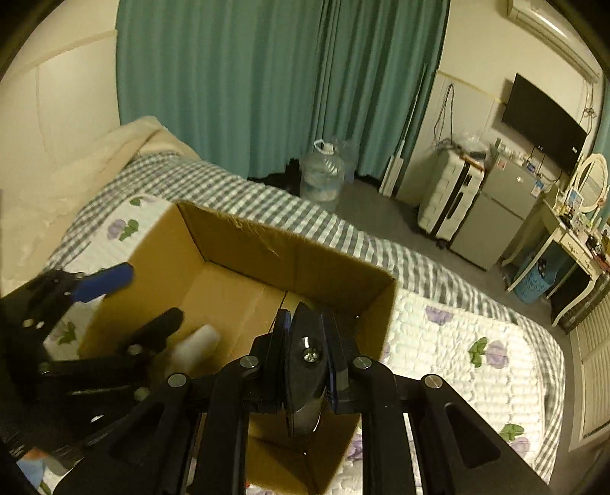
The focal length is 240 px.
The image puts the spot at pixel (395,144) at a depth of 164.8 cm.
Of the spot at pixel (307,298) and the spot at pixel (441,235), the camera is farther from the spot at pixel (441,235).
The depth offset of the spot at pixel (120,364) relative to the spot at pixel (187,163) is -36.9 cm.
